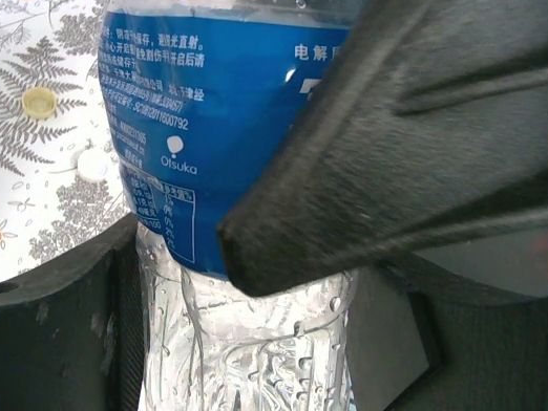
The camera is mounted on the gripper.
need width of the white cap at <95, 165>
Use cm. Round it.
Approx. 3 cm

Tell me the distance from the viewpoint to the yellowish cap at <39, 102>. Use cm. Round it.
Approx. 40 cm

